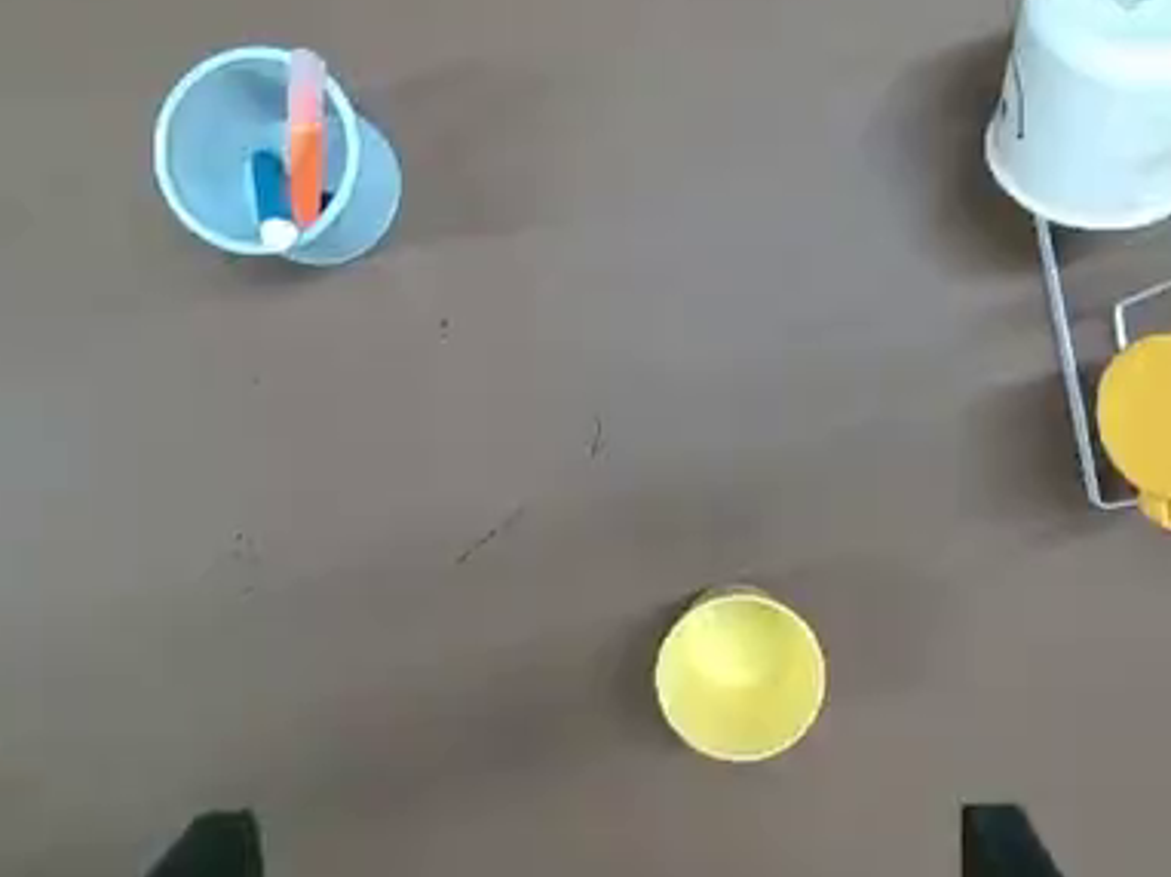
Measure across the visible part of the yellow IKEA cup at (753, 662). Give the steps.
Real size ≈ 7.7 cm
Edge pixels: (684, 741), (796, 615)
Size in the image = sqrt((796 - 684)^2 + (741 - 615)^2) = 169 px
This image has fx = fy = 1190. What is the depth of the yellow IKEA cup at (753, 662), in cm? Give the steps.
Distance from the camera = focal length * real size / size in the image = 1190 * 7.7 / 169 = 54.2 cm
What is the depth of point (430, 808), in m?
0.622
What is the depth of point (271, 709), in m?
0.621
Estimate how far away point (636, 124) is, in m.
0.608
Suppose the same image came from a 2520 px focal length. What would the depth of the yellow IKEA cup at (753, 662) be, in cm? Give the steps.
Distance from the camera = focal length * real size / size in the image = 2520 * 7.7 / 169 = 114.8 cm
